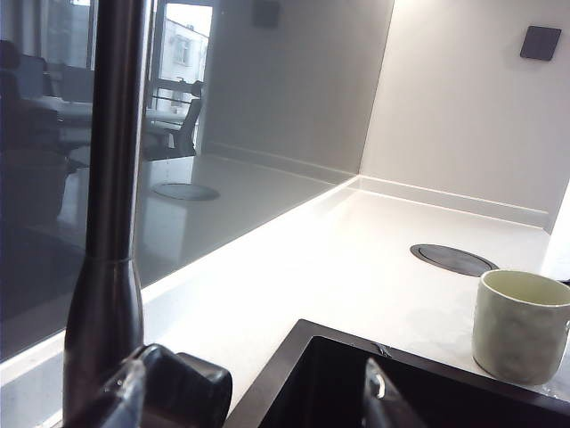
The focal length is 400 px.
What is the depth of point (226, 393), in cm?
22.8
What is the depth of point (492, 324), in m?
0.42
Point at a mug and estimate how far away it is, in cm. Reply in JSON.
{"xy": [521, 325], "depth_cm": 39.9}
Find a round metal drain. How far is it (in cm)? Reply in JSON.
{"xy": [446, 258], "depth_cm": 79.3}
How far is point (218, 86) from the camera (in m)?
0.45
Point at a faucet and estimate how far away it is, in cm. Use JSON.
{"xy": [121, 382], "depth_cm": 8.6}
